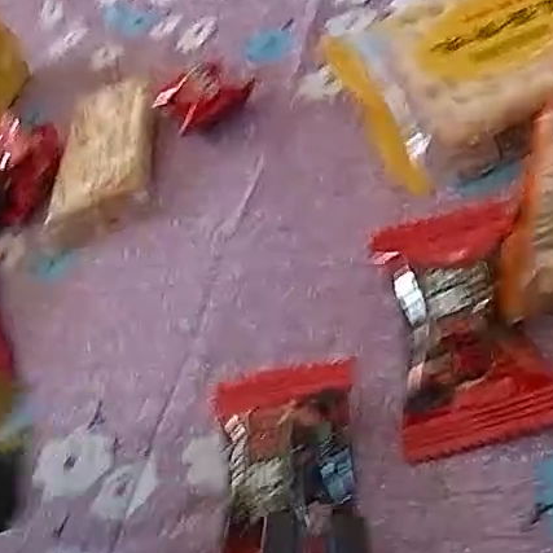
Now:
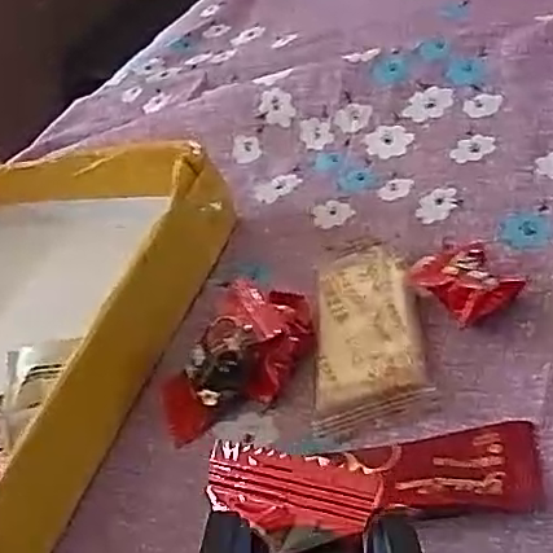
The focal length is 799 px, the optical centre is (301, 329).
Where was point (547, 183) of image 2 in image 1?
[297, 3]
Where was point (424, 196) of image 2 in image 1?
[186, 29]
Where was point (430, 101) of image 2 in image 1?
out of view
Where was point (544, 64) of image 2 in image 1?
out of view
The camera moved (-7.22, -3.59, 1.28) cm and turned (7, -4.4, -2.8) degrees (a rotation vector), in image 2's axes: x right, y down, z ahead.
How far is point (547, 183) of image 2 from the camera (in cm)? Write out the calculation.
Match in image 1: (297, 3)
Lens distortion: too large to triangulate
Estimated depth ~ 31.3 cm
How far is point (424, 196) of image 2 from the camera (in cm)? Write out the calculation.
Match in image 1: (186, 29)
Lens distortion: too large to triangulate
Estimated depth ~ 34.0 cm
